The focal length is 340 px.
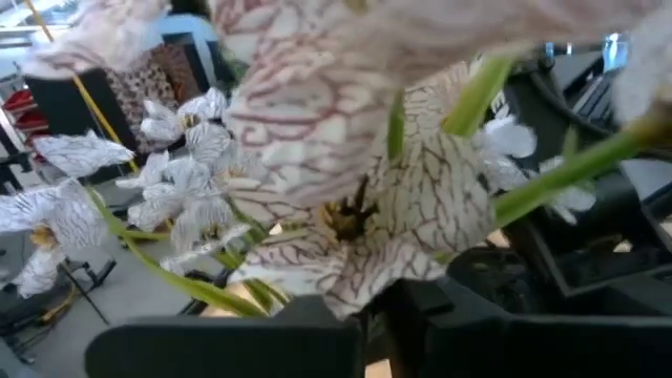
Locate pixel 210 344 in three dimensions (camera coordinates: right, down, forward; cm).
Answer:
(-1.3, 1.6, 3.4)

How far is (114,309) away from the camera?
2.105 meters

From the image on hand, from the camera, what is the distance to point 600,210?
198 mm

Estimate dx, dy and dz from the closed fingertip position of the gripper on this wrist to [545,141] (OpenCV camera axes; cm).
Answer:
(12.0, -5.1, 10.3)

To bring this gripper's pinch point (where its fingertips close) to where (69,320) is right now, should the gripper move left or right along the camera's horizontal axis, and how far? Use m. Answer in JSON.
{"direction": "left", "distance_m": 1.692}

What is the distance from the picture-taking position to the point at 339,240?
0.086 m

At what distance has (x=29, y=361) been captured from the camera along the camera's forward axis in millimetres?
1831

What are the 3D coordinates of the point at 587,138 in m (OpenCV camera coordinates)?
(0.156, -0.034, 0.211)

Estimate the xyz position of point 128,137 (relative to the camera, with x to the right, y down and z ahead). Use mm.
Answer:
(-3094, -816, 4973)

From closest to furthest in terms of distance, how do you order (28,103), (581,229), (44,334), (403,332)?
1. (403,332)
2. (581,229)
3. (44,334)
4. (28,103)

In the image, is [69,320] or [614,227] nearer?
[614,227]

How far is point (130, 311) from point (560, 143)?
7.951ft

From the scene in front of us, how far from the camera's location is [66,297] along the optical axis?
2.304 metres

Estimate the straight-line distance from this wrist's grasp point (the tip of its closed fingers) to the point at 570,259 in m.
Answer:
0.151

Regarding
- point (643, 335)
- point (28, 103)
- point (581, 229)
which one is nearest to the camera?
point (643, 335)

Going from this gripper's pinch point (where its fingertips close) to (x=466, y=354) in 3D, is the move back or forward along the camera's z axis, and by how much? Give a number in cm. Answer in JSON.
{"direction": "back", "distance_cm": 6.4}

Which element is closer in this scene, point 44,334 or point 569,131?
point 569,131

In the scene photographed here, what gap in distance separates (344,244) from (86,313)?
271.5 cm

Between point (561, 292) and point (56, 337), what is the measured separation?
104.26 inches

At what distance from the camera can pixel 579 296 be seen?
0.185m

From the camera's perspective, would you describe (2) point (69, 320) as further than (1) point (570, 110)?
Yes

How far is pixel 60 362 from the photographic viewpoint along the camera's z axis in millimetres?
1782

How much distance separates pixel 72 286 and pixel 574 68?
3.120 m

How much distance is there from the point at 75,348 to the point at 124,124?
154.52 inches

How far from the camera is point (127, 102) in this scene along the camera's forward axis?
491.3cm

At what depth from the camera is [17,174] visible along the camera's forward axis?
216.9 cm

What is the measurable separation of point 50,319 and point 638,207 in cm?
288.4
